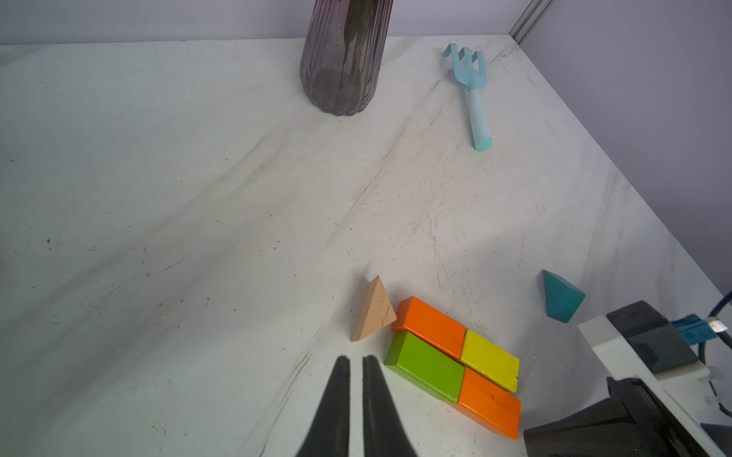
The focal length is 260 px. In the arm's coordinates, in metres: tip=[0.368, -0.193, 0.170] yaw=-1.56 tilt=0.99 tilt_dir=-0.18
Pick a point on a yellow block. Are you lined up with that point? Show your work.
Yellow block: pixel (481, 356)
Where the gripper would land if lowered straight down: (313, 372)
Offset right in the image ≈ 0.151 m
Offset up in the image ≈ 0.011 m
Image right, in the arm's axes = (cos(yaw), sin(yaw)) = (cos(-1.56), sin(-1.56)) = (0.011, -1.000)
Image up, in the arm's axes = (-sin(yaw), cos(yaw)) = (1.000, 0.011)
Move = offset right × image right + offset up × image up = 0.151 × (0.011, -1.000) + 0.011 × (1.000, 0.011) = (0.013, -0.151) m
New position = tip + move = (0.368, -0.193) + (0.013, -0.151) = (0.381, -0.344) m
Distance to move = √(0.013² + (-0.151)²) = 0.152 m
Lined up (within 0.02 m)? 0.152 ≥ 0.02, so no
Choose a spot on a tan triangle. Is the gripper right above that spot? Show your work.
Tan triangle: pixel (377, 315)
Where the gripper would land if lowered straight down: (313, 372)
Offset right in the image ≈ 0.049 m
Offset up in the image ≈ 0.041 m
Image right, in the arm's axes = (cos(yaw), sin(yaw)) = (cos(-1.56), sin(-1.56)) = (0.011, -1.000)
Image up, in the arm's axes = (-sin(yaw), cos(yaw)) = (1.000, 0.011)
Move = offset right × image right + offset up × image up = 0.049 × (0.011, -1.000) + 0.041 × (1.000, 0.011) = (0.042, -0.049) m
New position = tip + move = (0.368, -0.193) + (0.042, -0.049) = (0.410, -0.242) m
Distance to move = √(0.042² + (-0.049)²) = 0.065 m
Lined up (within 0.02 m)? 0.065 ≥ 0.02, so no
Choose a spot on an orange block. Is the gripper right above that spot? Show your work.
Orange block: pixel (420, 319)
Where the gripper would land if lowered straight down: (313, 372)
Offset right in the image ≈ 0.091 m
Offset up in the image ≈ 0.039 m
Image right, in the arm's axes = (cos(yaw), sin(yaw)) = (cos(-1.56), sin(-1.56)) = (0.011, -1.000)
Image up, in the arm's axes = (-sin(yaw), cos(yaw)) = (1.000, 0.011)
Move = offset right × image right + offset up × image up = 0.091 × (0.011, -1.000) + 0.039 × (1.000, 0.011) = (0.040, -0.091) m
New position = tip + move = (0.368, -0.193) + (0.040, -0.091) = (0.408, -0.284) m
Distance to move = √(0.040² + (-0.091)²) = 0.099 m
Lined up (within 0.02 m)? 0.099 ≥ 0.02, so no
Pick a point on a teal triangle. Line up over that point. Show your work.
Teal triangle: pixel (562, 296)
Where the gripper would land if lowered straight down: (313, 372)
Offset right in the image ≈ 0.289 m
Offset up in the image ≈ 0.074 m
Image right, in the arm's axes = (cos(yaw), sin(yaw)) = (cos(-1.56), sin(-1.56)) = (0.011, -1.000)
Image up, in the arm's axes = (-sin(yaw), cos(yaw)) = (1.000, 0.011)
Move = offset right × image right + offset up × image up = 0.289 × (0.011, -1.000) + 0.074 × (1.000, 0.011) = (0.077, -0.288) m
New position = tip + move = (0.368, -0.193) + (0.077, -0.288) = (0.445, -0.481) m
Distance to move = √(0.077² + (-0.288)²) = 0.298 m
Lined up before the move (within 0.02 m)? 0.298 ≥ 0.02, so no
